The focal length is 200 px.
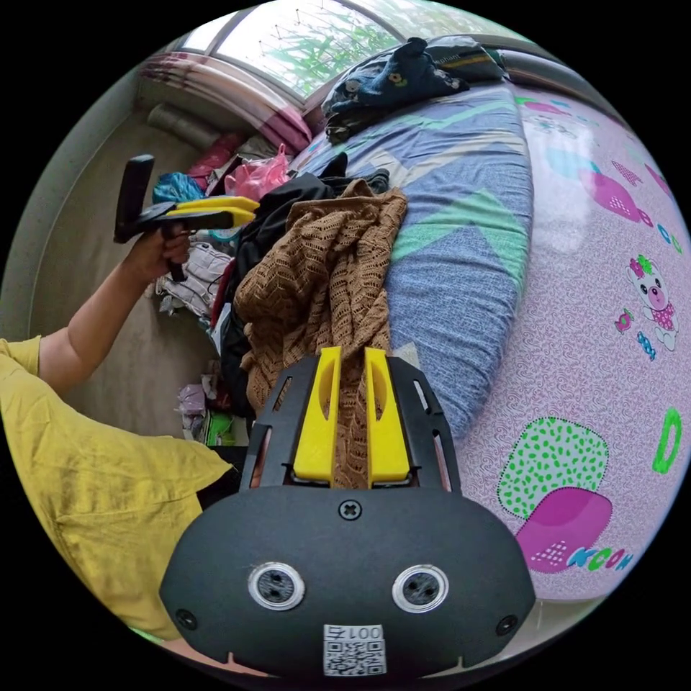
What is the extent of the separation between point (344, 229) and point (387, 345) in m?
0.180

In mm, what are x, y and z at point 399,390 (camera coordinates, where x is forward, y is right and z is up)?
(88, 23, -17)

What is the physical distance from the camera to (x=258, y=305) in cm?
28.1

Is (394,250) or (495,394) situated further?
(394,250)

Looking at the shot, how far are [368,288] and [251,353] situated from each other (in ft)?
0.864

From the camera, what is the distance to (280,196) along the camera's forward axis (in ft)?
1.131

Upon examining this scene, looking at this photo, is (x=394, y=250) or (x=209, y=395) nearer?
(x=394, y=250)

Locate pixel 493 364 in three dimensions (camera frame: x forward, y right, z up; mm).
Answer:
(160, 137, -11)

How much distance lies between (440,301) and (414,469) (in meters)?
0.190

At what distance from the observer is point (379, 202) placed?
0.268 m

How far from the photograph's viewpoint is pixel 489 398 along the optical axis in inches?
7.40

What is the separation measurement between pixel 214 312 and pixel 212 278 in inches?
7.39

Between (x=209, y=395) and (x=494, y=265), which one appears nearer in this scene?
(x=494, y=265)

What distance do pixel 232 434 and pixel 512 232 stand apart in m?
2.664

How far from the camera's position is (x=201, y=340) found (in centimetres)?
192.2

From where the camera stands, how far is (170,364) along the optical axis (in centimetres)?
170.9

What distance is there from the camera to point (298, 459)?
6.2 cm

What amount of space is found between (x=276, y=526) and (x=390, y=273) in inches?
10.80

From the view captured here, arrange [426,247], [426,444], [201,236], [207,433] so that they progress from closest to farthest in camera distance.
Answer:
[426,444] → [426,247] → [201,236] → [207,433]

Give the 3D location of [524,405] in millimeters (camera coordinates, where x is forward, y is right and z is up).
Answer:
(162, 191, -57)

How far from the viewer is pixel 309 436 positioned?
70 millimetres

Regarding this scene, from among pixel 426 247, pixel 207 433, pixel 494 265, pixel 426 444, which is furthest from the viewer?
pixel 207 433

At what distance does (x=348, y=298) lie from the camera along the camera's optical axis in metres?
0.246
